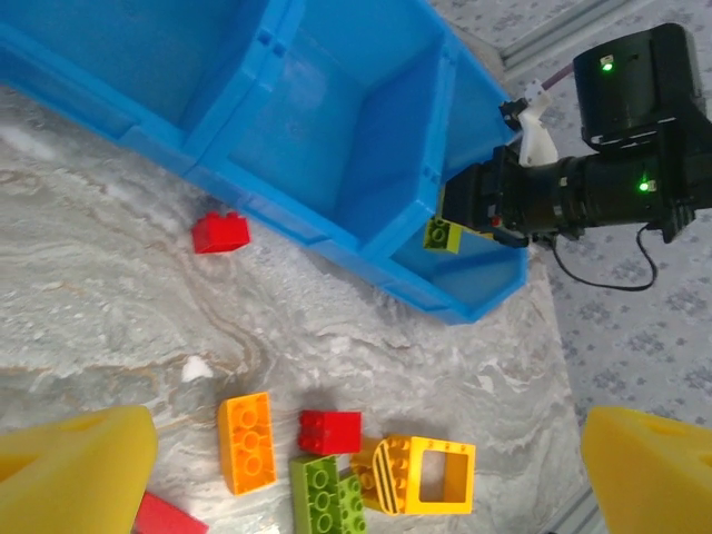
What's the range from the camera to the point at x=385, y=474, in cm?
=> The depth is 36.6 cm.
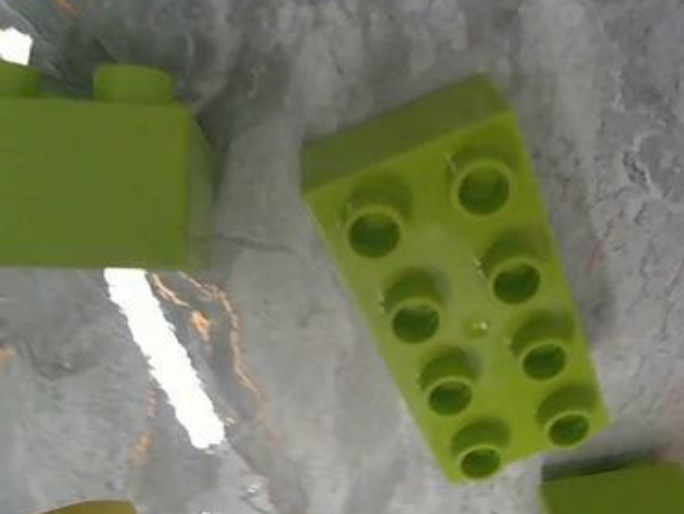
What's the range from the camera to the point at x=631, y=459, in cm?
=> The depth is 15.6 cm.
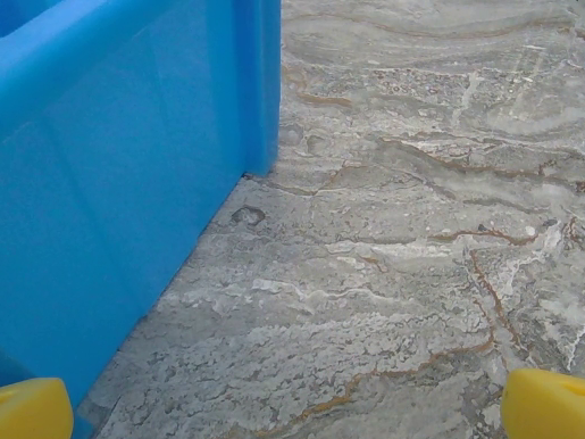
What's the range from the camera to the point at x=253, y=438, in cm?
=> The depth is 14.1 cm.
